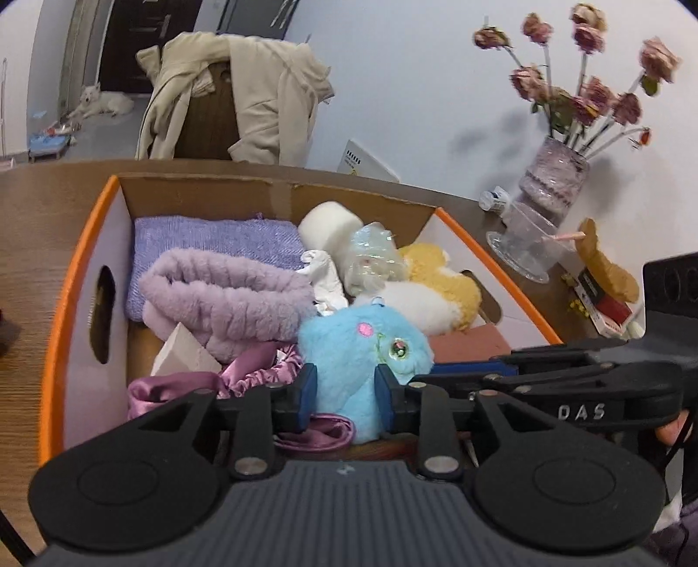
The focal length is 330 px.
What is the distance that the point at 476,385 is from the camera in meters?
0.15

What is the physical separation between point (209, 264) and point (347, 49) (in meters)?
1.72

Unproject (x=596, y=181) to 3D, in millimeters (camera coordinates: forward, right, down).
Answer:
(554, 568, -250)

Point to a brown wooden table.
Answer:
(31, 227)

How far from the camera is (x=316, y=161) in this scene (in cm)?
166.6

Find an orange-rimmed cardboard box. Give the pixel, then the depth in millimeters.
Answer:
[79,262], 123 millimeters

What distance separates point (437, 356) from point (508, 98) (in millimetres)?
858

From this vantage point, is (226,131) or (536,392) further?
(226,131)

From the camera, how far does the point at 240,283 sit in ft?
0.58

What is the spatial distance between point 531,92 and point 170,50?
2.874 feet

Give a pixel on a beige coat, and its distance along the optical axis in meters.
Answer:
(244,100), 0.769 meters

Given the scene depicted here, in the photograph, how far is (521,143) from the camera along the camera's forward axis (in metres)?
0.71

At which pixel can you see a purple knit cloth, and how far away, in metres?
[210,240], 0.219 metres

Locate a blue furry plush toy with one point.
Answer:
(358, 349)

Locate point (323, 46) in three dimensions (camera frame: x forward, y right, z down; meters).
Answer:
(1.550, -0.148, -1.475)

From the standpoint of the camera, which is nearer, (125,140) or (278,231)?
(278,231)

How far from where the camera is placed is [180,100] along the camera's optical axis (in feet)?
2.19

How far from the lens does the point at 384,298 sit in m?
0.24

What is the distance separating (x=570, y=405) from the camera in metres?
0.10

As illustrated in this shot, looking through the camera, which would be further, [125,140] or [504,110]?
[125,140]

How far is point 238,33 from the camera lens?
188.1 centimetres

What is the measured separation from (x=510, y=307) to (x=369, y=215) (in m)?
0.17
